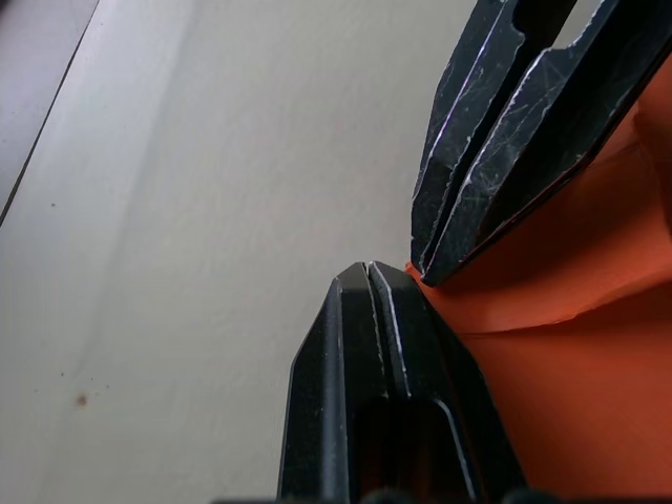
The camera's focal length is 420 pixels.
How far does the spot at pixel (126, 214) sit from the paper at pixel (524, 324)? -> 12.2cm
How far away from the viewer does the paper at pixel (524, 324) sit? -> 8.8cm
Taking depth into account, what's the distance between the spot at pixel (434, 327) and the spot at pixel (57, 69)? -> 19.7cm
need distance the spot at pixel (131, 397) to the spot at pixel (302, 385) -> 7.3cm
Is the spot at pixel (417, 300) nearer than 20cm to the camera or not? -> yes
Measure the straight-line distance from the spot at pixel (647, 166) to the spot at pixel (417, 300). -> 6.3cm
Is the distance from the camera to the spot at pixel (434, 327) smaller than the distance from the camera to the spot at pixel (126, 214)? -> yes
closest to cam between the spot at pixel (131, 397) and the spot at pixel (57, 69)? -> the spot at pixel (131, 397)
